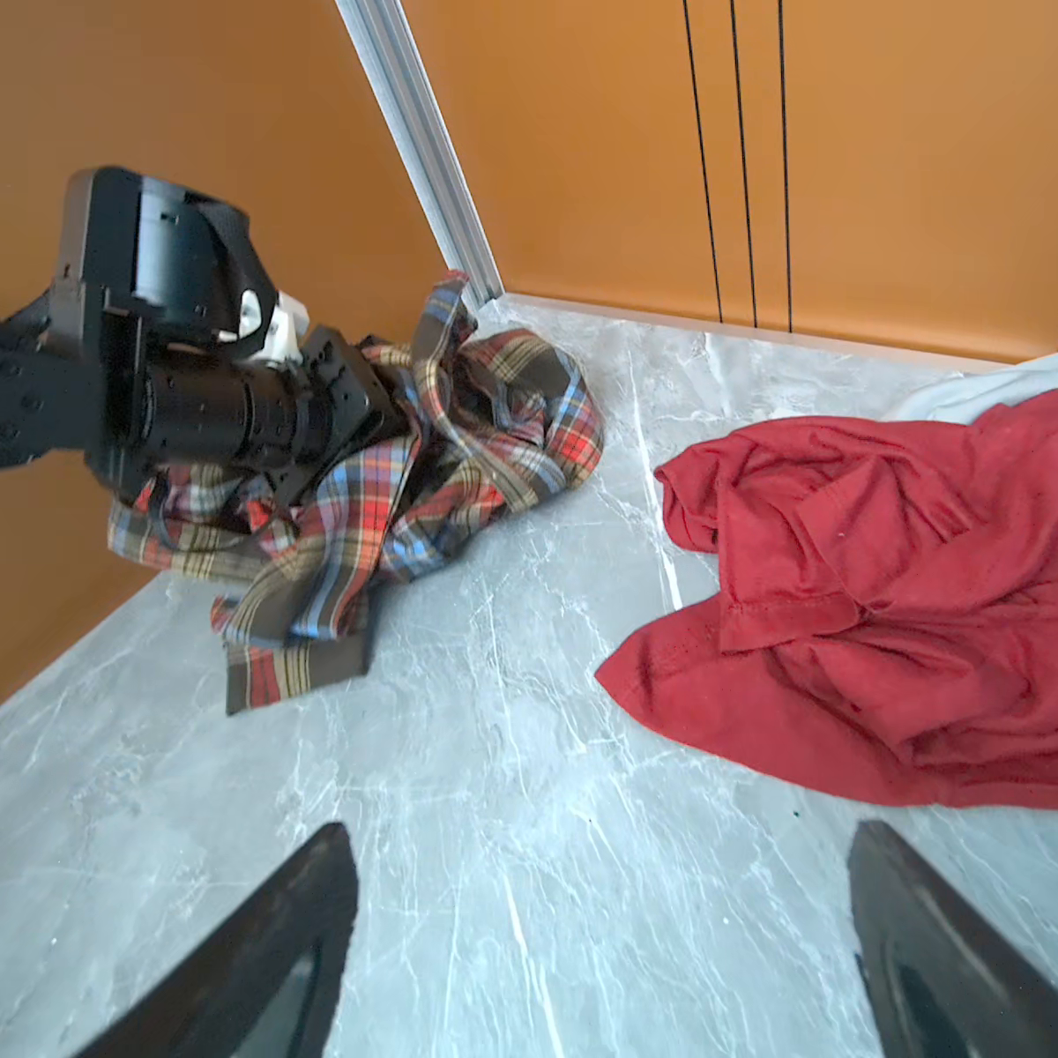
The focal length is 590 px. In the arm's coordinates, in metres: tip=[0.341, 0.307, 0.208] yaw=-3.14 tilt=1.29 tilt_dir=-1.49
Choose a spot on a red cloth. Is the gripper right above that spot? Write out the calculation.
Red cloth: pixel (1046, 604)
Where the gripper would land: (731, 1043)
Error right in the picture ≈ 0.158 m
Error up in the picture ≈ 0.120 m
Picture right, in the arm's axes = (cos(yaw), sin(yaw)) = (cos(-3.14), sin(-3.14)) = (-1.000, -0.002)
Picture up, in the arm's axes = (-sin(yaw), cos(yaw)) = (0.002, -1.000)
Move = error right · picture right + error up · picture up = 0.158 · (-1.000, -0.002) + 0.120 · (0.002, -1.000) = (-0.158, -0.120) m
Goal = tip + move = (0.341, 0.307) + (-0.158, -0.120) = (0.183, 0.187) m
Length of the move = √((-0.158)² + (-0.120)²) = 0.198 m
Lined up (within 0.02 m)? 0.198 ≥ 0.02, so no
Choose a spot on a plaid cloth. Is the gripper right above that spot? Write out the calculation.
Plaid cloth: pixel (500, 443)
Where the gripper would land: (731, 1043)
Error right in the picture ≈ -0.108 m
Error up in the picture ≈ 0.316 m
Picture right, in the arm's axes = (cos(yaw), sin(yaw)) = (cos(-3.14), sin(-3.14)) = (-1.000, -0.002)
Picture up, in the arm's axes = (-sin(yaw), cos(yaw)) = (0.002, -1.000)
Move = error right · picture right + error up · picture up = -0.108 · (-1.000, -0.002) + 0.316 · (0.002, -1.000) = (0.109, -0.316) m
Goal = tip + move = (0.341, 0.307) + (0.109, -0.316) = (0.450, -0.009) m
Length of the move = √(0.109² + (-0.316)²) = 0.334 m
Lined up (within 0.02 m)? 0.334 ≥ 0.02, so no
